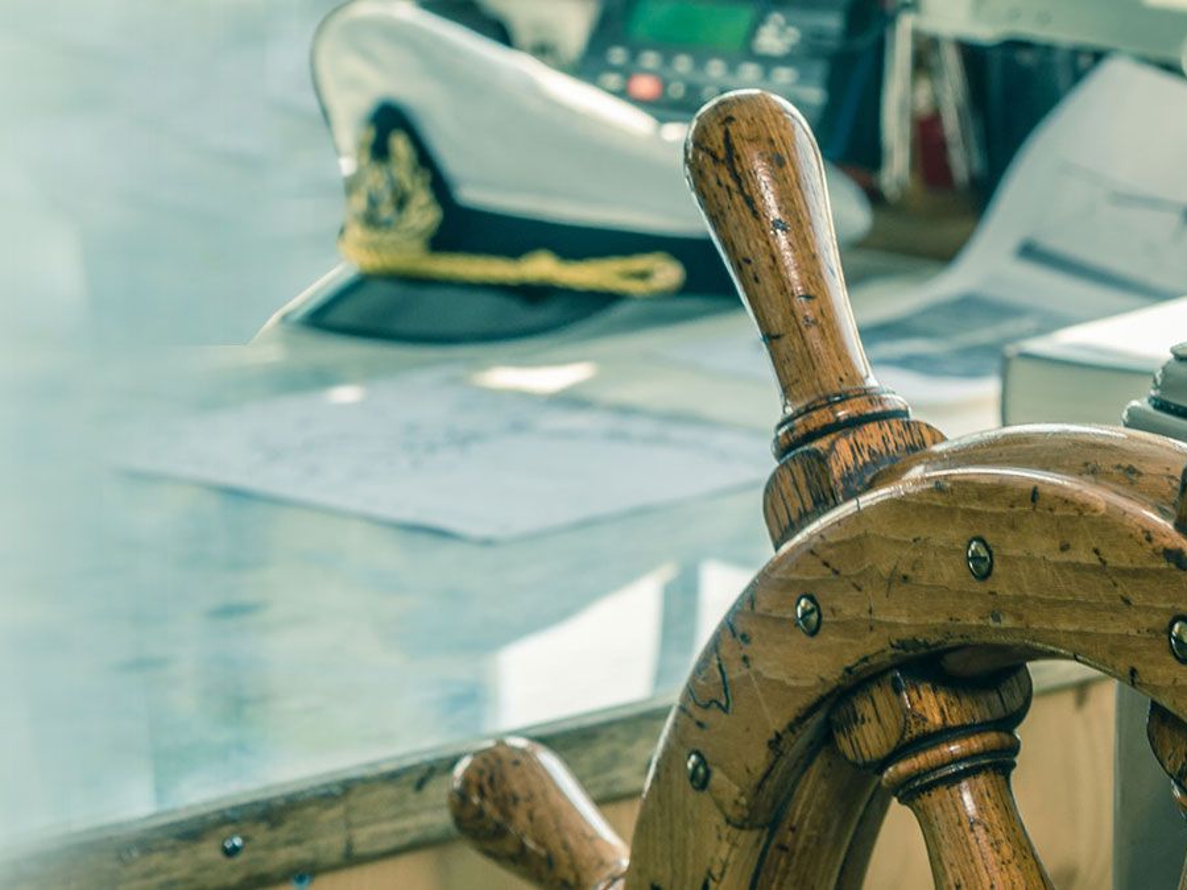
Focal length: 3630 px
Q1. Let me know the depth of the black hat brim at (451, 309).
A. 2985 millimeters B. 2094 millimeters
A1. B. 2094 millimeters

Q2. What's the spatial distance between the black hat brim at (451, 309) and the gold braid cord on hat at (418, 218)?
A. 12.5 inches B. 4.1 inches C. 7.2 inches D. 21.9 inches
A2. B. 4.1 inches

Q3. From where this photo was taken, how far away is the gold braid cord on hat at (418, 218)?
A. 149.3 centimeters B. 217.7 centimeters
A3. B. 217.7 centimeters

